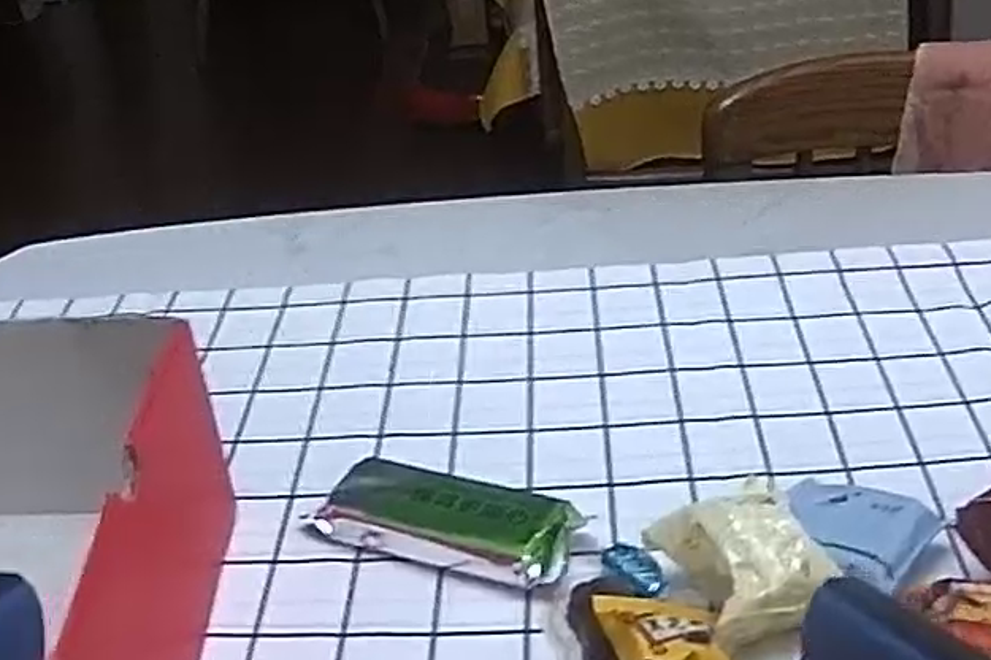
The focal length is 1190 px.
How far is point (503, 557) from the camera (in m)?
0.489
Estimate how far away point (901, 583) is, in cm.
44.4
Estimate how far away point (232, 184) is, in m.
2.778
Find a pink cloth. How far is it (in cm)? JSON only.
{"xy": [988, 105], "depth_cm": 91.2}
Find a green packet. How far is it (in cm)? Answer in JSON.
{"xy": [416, 514], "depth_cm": 51.4}
